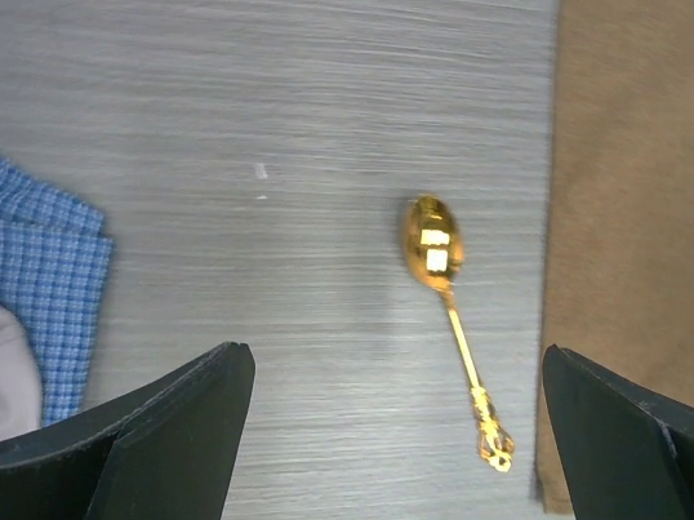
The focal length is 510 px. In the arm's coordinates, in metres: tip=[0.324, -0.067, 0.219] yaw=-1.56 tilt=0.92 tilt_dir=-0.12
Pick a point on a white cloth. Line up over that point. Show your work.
White cloth: at (18, 394)
Going straight down, the gripper lands at: (350, 329)
Error right in the picture ≈ -0.186 m
Error up in the picture ≈ -0.035 m
Picture right, in the arm's axes = (cos(yaw), sin(yaw)) = (cos(-1.56), sin(-1.56)) = (0.011, -1.000)
Picture up, in the arm's axes = (-sin(yaw), cos(yaw)) = (1.000, 0.011)
Move = error right · picture right + error up · picture up = -0.186 · (0.011, -1.000) + (-0.035) · (1.000, 0.011) = (-0.037, 0.186) m
New position = tip + move = (0.324, -0.067) + (-0.037, 0.186) = (0.287, 0.119) m
Distance to move = √((-0.037)² + 0.186²) = 0.190 m
Lined up to begin with (within 0.02 m)? 0.190 ≥ 0.02, so no
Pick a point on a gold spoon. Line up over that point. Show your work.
Gold spoon: at (431, 239)
Going straight down, the gripper lands at: (350, 329)
Error right in the picture ≈ 0.051 m
Error up in the picture ≈ 0.059 m
Picture right, in the arm's axes = (cos(yaw), sin(yaw)) = (cos(-1.56), sin(-1.56)) = (0.011, -1.000)
Picture up, in the arm's axes = (-sin(yaw), cos(yaw)) = (1.000, 0.011)
Move = error right · picture right + error up · picture up = 0.051 · (0.011, -1.000) + 0.059 · (1.000, 0.011) = (0.060, -0.050) m
New position = tip + move = (0.324, -0.067) + (0.060, -0.050) = (0.384, -0.117) m
Distance to move = √(0.060² + (-0.050)²) = 0.078 m
Lined up to begin with (within 0.02 m)? 0.078 ≥ 0.02, so no
